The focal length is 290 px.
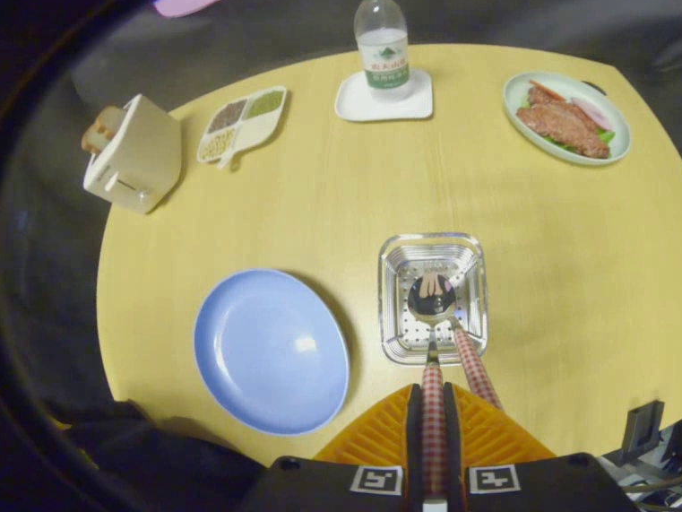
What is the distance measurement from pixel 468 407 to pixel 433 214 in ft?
0.818

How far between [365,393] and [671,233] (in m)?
0.472

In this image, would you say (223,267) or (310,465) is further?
(223,267)

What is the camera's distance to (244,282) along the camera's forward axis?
0.337m

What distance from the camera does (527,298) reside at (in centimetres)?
25.5

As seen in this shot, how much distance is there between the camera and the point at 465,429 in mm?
82

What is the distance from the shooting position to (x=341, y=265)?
1.062 ft

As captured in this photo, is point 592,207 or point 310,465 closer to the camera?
point 310,465

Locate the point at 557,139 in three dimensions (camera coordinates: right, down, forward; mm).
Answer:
(248, -175, 260)

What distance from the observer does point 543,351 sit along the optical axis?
23.4 cm

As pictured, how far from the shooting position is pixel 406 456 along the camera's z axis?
2.82 inches

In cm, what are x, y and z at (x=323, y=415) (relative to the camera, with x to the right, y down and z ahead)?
(-3.2, 18.9, 26.9)

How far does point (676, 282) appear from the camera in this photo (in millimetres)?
185

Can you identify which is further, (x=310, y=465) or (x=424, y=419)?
(x=424, y=419)

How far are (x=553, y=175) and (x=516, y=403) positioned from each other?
0.314m

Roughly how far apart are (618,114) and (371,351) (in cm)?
51.6

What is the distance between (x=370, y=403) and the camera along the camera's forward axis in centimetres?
27.6
